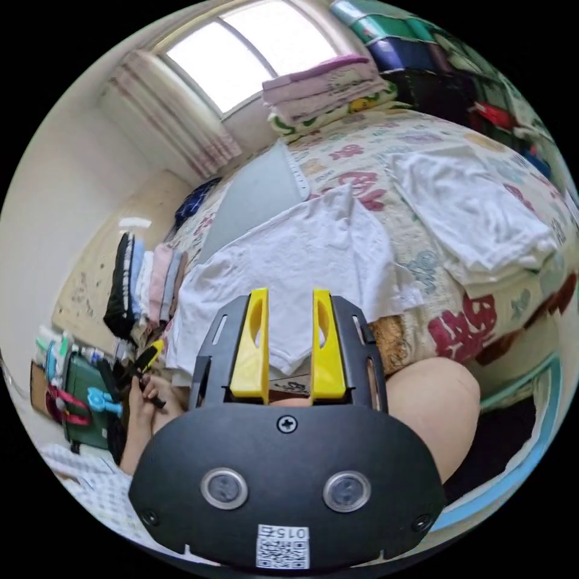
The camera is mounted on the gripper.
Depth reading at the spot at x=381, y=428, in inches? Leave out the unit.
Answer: 1.6
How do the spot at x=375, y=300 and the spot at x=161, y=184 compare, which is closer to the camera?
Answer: spot at x=375, y=300
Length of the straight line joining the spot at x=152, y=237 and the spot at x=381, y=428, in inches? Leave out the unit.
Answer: 84.1
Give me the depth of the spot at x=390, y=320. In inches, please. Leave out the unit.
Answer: 10.2
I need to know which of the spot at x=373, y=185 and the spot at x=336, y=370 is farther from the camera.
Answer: spot at x=373, y=185
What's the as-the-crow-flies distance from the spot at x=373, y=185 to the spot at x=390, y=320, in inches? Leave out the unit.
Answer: 15.8
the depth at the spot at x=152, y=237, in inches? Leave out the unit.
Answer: 56.4
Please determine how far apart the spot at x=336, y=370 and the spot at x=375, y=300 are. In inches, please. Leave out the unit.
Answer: 9.8
